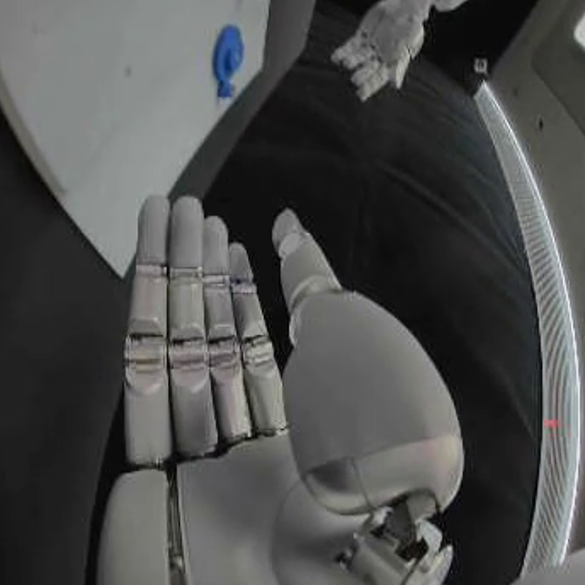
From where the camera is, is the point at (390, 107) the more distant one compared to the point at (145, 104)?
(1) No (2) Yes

2

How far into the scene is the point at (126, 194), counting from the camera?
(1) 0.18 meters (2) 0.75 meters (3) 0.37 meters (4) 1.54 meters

1

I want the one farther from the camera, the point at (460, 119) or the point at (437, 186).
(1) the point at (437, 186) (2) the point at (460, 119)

2

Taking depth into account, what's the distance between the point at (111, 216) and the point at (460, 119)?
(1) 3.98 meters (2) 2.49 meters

2

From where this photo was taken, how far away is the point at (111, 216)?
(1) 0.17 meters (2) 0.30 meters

1

